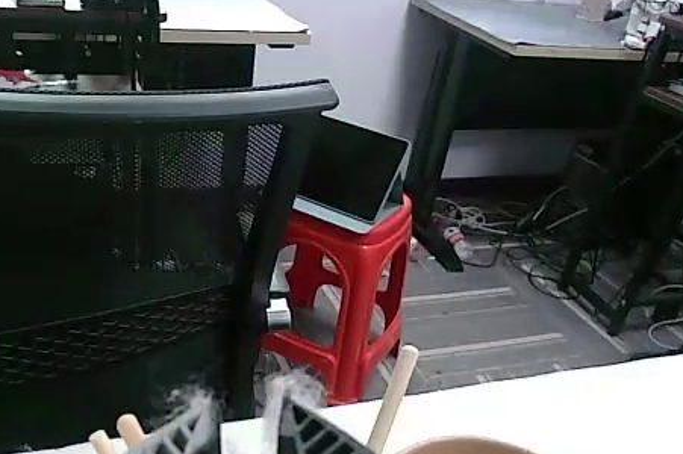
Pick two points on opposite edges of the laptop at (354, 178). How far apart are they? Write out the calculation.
True span ≈ 20.7 cm
Edges: (340, 226), (369, 131)
Span in the image = sqrt((369 - 340)^2 + (226 - 131)^2) = 99 px
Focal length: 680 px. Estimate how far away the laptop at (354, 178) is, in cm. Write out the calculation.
Depth = focal length * true span / span in the image = 680 * 20.7 / 99 = 142.2 cm
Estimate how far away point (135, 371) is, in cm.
74.6
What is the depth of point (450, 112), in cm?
215.6
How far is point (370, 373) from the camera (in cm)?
161.8
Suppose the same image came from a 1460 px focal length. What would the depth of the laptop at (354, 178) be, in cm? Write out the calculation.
Depth = focal length * true span / span in the image = 1460 * 20.7 / 99 = 305.3 cm
